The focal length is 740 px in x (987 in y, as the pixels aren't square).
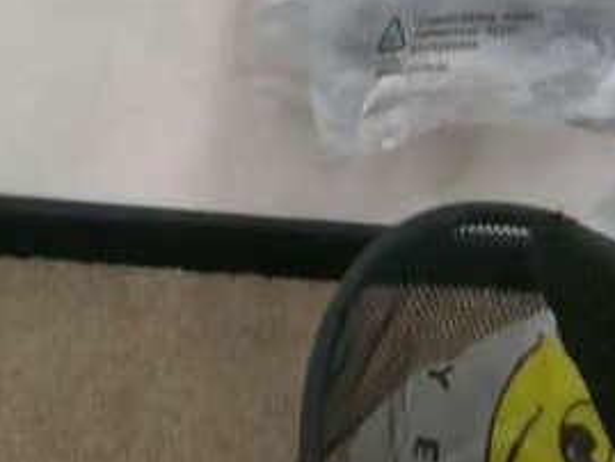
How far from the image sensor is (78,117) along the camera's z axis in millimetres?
529

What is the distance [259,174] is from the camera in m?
0.59

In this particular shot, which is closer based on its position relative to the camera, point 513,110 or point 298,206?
point 513,110

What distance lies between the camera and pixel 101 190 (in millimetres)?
576

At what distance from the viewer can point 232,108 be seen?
0.55 metres

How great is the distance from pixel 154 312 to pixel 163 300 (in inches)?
0.51

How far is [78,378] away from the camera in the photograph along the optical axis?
557 millimetres

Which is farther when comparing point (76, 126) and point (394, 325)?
point (76, 126)

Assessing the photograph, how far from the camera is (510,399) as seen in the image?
324 mm

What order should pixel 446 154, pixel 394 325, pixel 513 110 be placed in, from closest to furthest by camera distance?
pixel 394 325
pixel 513 110
pixel 446 154

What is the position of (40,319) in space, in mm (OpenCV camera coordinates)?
(-215, 53, 572)

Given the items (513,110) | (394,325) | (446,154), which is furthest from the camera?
(446,154)

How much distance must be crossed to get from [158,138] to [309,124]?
0.15 meters

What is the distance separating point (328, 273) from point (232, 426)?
150mm

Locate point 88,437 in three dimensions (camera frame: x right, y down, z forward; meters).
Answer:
(-0.163, 0.116, 0.535)

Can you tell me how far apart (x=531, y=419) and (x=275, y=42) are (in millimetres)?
200

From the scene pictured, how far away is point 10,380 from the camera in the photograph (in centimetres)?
53.9

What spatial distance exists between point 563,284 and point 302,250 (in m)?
0.53

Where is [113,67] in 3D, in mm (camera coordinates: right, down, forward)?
(-137, -87, 511)

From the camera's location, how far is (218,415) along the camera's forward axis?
57.6 centimetres

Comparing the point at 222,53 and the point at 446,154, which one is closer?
the point at 222,53

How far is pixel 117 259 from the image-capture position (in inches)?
24.29

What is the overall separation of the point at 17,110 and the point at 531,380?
1.228 ft
